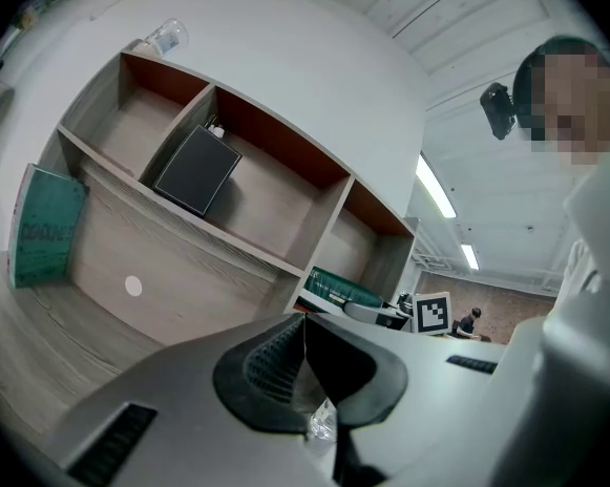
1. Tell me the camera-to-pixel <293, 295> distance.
Roughly 25.8 cm from the viewpoint.
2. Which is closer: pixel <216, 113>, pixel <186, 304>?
Pixel <216, 113> is closer to the camera.
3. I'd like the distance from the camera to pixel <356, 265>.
Approximately 46.8 cm.
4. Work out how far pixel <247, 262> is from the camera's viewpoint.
I'd estimate 33.5 cm.
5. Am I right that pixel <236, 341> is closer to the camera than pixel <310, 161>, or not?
Yes
